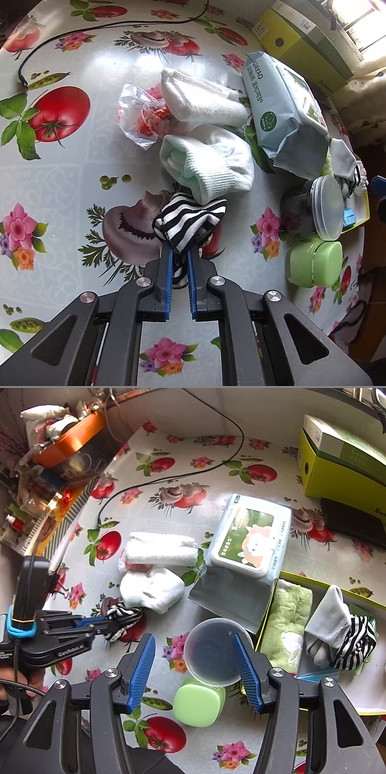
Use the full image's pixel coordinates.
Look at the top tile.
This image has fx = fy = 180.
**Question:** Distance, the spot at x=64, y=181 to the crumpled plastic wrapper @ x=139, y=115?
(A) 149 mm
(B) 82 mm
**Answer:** (B) 82 mm

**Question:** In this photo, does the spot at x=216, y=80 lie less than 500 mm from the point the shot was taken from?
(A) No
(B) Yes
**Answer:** (B) Yes

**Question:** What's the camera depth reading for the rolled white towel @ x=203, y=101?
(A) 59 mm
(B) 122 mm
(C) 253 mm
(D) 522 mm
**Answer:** (B) 122 mm

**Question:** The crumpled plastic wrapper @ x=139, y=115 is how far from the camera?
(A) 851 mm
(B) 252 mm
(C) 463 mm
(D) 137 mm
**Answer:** (D) 137 mm

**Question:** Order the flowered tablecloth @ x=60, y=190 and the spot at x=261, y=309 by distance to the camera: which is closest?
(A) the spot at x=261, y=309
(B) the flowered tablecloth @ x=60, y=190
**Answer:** (A) the spot at x=261, y=309

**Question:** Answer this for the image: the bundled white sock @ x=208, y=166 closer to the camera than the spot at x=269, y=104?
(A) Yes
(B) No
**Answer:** (A) Yes

